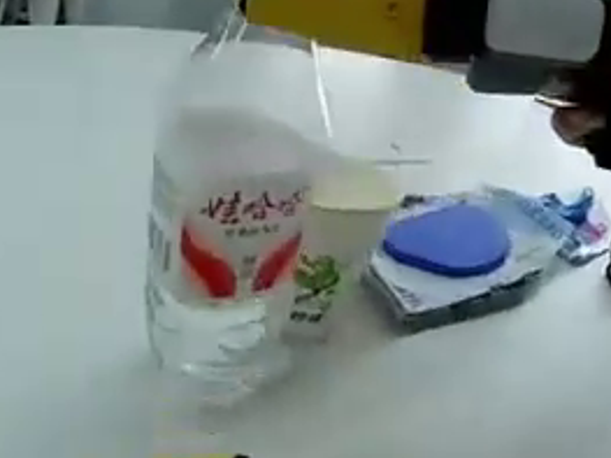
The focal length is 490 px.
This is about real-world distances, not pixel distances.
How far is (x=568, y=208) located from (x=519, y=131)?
0.485 metres

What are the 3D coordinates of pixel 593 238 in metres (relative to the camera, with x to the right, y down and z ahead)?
(0.305, 0.009, 0.458)

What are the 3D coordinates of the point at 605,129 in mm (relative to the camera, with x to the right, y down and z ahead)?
(122, -44, 174)

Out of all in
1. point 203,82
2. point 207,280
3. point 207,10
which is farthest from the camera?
point 207,10

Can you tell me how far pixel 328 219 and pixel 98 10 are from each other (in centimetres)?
145.5

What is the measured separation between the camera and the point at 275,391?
0.709 ft

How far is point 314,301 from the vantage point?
0.234 meters

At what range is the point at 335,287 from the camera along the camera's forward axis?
23.2cm

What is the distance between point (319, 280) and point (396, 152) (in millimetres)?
354

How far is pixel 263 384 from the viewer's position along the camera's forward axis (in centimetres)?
21.9

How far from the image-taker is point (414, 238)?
1.123 ft

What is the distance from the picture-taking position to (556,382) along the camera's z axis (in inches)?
9.95

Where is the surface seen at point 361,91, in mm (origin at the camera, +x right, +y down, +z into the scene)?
(83, -223, 777)

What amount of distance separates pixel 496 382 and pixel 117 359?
0.647ft

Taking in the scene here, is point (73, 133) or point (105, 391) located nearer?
point (105, 391)

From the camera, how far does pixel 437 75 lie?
4.000ft

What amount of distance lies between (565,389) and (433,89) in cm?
83.9

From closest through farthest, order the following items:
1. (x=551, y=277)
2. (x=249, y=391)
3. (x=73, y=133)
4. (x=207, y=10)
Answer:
(x=249, y=391)
(x=551, y=277)
(x=73, y=133)
(x=207, y=10)

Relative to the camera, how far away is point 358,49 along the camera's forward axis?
126mm

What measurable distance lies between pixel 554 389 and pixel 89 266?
27.7 cm

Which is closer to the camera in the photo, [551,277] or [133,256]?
[133,256]

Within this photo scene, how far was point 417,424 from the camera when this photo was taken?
0.697 ft

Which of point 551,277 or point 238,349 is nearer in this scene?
point 238,349
